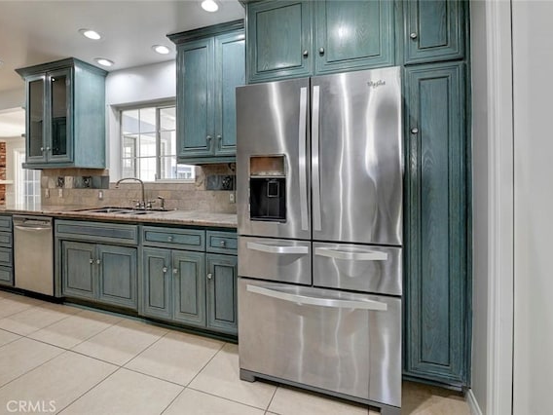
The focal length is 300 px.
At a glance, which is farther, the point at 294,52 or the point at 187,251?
the point at 187,251

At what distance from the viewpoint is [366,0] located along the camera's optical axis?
1.78 metres

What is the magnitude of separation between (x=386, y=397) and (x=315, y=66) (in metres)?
1.92

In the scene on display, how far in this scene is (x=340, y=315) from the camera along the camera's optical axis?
1602 mm

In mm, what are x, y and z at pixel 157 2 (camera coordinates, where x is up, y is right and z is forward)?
(1553, -904, 2279)

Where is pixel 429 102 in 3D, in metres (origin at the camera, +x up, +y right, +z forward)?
(0.58, 0.86, 1.68)

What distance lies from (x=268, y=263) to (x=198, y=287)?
0.81m

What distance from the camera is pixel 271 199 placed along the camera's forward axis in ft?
5.90

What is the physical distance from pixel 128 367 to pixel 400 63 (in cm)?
255

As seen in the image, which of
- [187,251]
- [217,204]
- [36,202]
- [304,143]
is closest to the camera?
[304,143]

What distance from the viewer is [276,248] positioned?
171cm

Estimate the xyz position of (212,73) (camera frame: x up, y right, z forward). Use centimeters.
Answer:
(116, -55, 261)

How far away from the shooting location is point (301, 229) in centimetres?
168

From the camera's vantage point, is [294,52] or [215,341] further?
[215,341]

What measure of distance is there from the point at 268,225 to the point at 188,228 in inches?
33.4

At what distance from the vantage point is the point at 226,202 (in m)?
2.99

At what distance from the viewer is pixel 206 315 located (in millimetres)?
2279

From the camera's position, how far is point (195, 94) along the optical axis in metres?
2.69

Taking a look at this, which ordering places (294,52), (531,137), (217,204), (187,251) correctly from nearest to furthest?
(531,137) → (294,52) → (187,251) → (217,204)

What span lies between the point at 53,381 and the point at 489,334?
95.2 inches

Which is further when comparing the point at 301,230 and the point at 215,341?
the point at 215,341

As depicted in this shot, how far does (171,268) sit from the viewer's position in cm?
239

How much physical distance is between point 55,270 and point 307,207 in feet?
9.01
